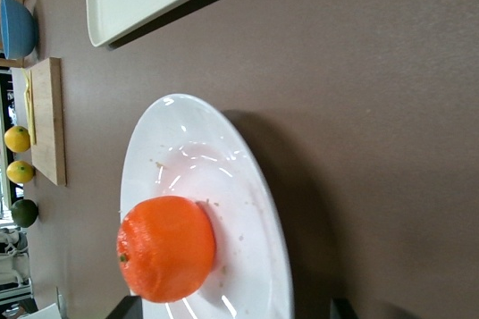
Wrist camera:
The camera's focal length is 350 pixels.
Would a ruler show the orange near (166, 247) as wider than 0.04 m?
Yes.
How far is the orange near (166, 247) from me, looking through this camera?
0.222 m.
